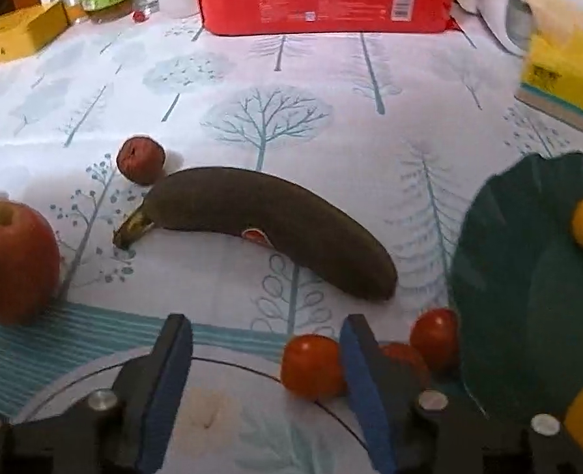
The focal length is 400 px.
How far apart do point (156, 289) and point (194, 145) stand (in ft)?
0.381

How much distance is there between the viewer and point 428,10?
362 millimetres

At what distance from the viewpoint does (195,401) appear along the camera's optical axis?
16.1 centimetres

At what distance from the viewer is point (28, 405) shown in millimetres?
153

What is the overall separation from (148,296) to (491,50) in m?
0.420

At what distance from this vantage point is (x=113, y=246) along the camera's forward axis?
0.215 m

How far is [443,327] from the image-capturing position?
15.5 centimetres

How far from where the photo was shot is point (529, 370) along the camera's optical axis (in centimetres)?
15.5

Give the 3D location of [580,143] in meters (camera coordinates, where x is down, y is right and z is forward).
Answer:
(-0.076, 0.251, 0.269)

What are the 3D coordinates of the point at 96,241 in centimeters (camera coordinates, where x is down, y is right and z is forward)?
(0.4, -11.6, 21.7)

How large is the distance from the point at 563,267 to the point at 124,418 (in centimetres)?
22.6

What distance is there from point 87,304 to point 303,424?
0.126 m

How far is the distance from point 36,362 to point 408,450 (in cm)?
18.4

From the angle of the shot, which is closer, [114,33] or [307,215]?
[307,215]

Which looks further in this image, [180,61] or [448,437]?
[180,61]

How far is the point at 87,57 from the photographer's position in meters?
0.384

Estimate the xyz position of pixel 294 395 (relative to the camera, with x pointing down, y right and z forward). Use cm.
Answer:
(6.9, 0.2, 16.3)

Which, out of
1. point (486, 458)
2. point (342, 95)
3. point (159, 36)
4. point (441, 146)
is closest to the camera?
point (486, 458)

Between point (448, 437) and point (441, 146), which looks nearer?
point (448, 437)

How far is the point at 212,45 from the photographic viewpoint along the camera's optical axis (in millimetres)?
374

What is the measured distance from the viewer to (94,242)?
0.216 meters

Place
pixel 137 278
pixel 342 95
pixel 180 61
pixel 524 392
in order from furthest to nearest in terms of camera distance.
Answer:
1. pixel 180 61
2. pixel 342 95
3. pixel 137 278
4. pixel 524 392

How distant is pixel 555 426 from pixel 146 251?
20.4 cm
